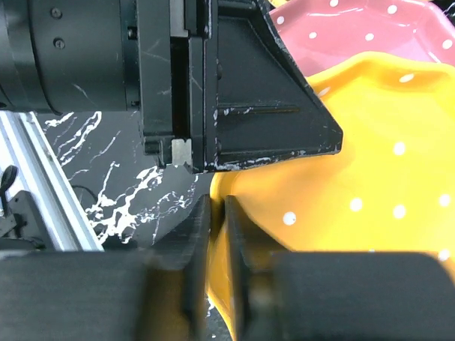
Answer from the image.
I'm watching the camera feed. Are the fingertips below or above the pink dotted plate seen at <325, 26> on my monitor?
below
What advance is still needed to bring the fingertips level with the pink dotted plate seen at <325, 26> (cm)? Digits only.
17.5
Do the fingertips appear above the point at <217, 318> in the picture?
yes
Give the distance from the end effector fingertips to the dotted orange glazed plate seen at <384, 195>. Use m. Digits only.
0.092
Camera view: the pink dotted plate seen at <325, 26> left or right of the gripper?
right
